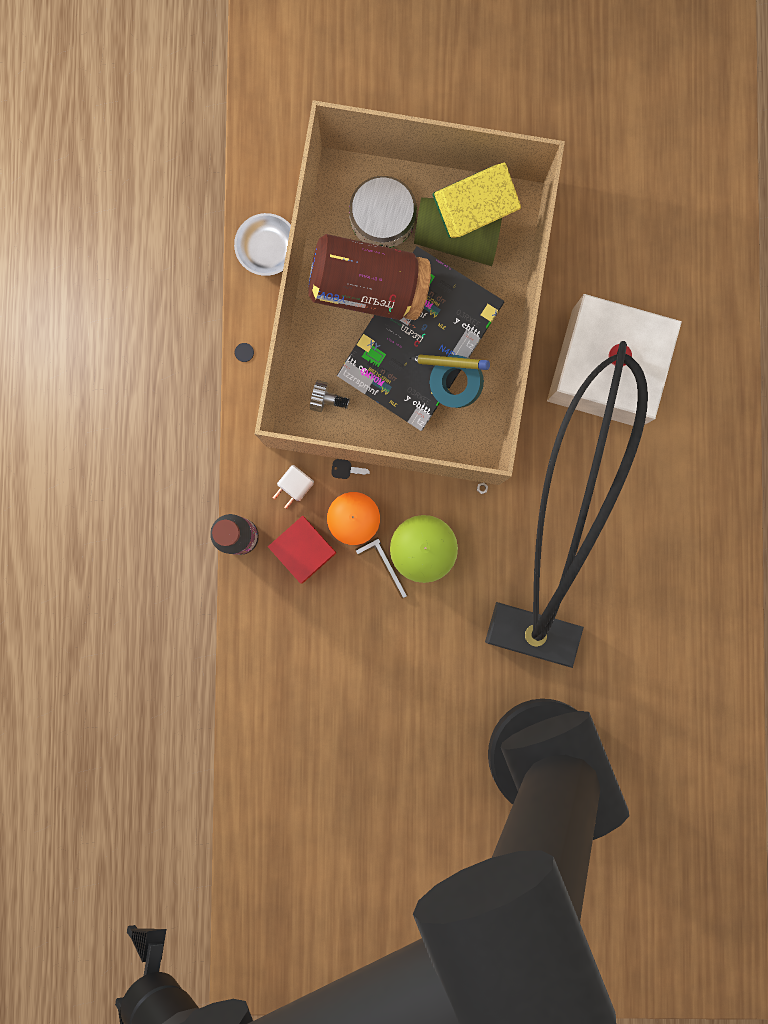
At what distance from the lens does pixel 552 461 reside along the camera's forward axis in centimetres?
103.9

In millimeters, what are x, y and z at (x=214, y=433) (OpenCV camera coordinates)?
(-318, -147, 1893)

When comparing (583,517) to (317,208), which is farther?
(317,208)

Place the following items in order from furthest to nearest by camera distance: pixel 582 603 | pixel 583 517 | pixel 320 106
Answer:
pixel 582 603 → pixel 320 106 → pixel 583 517

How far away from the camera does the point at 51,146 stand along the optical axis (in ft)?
6.31

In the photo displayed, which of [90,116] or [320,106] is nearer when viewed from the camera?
[320,106]

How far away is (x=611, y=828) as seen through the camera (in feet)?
3.50

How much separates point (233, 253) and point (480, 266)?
0.32m

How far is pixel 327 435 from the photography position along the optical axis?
128.1cm

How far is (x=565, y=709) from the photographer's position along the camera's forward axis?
4.036 ft

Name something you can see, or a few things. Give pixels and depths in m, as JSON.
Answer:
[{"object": "block", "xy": [302, 549], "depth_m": 1.232}, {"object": "hex key", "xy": [385, 562], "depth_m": 1.266}]

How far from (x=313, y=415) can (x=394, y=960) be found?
2.336 feet

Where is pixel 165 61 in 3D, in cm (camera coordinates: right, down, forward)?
(-41.9, -86.3, 193.4)

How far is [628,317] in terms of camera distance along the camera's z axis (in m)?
1.22

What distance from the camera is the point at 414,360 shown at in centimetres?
121.8

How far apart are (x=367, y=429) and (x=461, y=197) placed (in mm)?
304

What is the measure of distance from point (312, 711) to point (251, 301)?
1.727 feet

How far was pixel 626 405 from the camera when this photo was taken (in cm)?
120.9
